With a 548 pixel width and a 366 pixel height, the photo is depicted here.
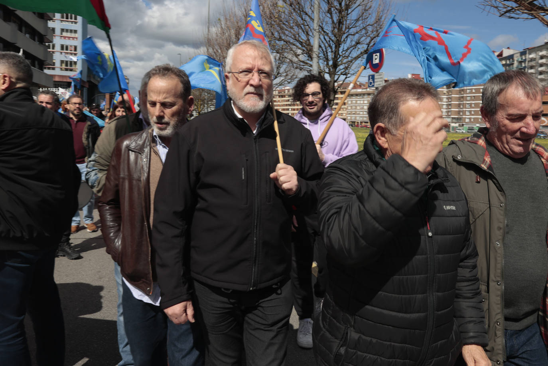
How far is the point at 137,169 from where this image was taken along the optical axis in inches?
87.5

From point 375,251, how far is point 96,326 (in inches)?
128

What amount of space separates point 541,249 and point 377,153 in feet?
3.71

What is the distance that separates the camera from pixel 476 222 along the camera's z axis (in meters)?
1.98

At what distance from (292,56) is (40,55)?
4036 centimetres

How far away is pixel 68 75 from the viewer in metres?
78.4

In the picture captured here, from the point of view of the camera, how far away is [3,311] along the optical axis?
2.15 m

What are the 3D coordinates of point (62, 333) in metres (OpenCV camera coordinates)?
(-1.41, 1.00, 2.63)

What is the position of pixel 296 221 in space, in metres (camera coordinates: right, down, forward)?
(0.16, 0.28, 2.86)

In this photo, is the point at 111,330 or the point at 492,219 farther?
the point at 111,330

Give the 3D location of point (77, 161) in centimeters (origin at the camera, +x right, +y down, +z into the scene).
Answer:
(-333, -36, 666)

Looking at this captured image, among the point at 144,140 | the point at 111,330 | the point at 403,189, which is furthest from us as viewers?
the point at 111,330

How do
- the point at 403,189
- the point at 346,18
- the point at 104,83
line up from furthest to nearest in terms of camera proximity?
1. the point at 346,18
2. the point at 104,83
3. the point at 403,189

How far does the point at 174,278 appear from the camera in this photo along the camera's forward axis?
198cm

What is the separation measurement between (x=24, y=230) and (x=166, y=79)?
46.1 inches

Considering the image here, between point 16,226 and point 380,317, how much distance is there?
1.96 metres

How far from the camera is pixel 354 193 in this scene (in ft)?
5.09

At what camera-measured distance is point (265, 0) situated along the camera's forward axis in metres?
13.5

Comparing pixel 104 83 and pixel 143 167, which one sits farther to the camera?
pixel 104 83

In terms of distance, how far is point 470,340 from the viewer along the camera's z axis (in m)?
1.69

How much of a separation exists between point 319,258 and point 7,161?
6.07 ft

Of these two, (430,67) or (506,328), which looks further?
(430,67)

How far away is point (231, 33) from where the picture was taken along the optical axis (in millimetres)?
18516
